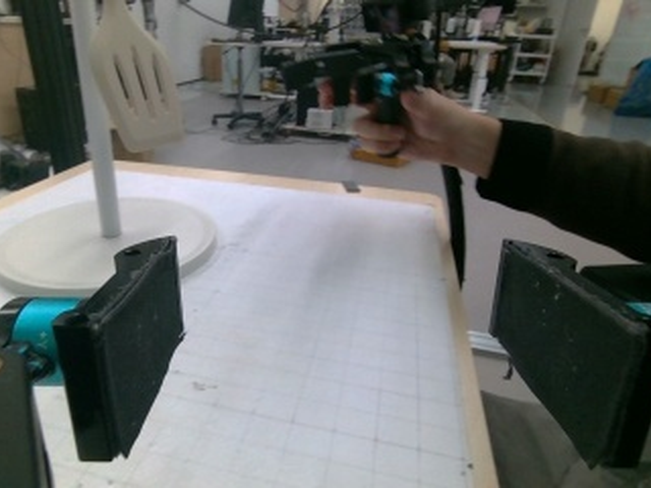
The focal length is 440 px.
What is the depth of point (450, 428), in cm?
25.7
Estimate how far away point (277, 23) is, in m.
4.342
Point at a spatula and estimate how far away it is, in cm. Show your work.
Pixel: (133, 74)
Edges: (99, 84), (167, 61)
Size in pixels = sqrt((167 - 99)^2 + (84 - 61)^2) = 72 px
Actual size ≈ 5.8 cm
Depth = focal length * actual size / size in pixels = 440 * 5.8 / 72 = 35.4 cm
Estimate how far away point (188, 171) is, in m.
0.673
